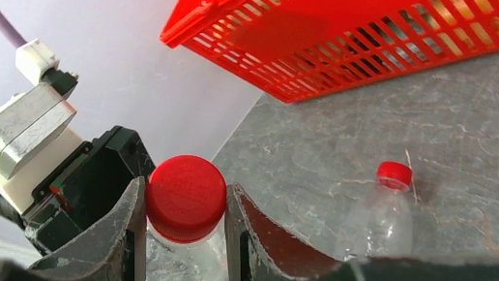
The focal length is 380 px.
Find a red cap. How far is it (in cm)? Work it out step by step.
Pixel: (186, 190)
Opposite edges: (186, 155), (186, 242)
Span in the image = 242 - 155 = 87 px
Physical span ~ 3.1 cm
Depth = focal length * physical span / span in the image = 380 * 3.1 / 87 = 13.5 cm
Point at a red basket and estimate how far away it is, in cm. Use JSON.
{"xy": [329, 18], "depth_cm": 40.7}
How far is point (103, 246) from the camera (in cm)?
8.6
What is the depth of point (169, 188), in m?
0.135
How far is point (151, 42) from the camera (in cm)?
71.8
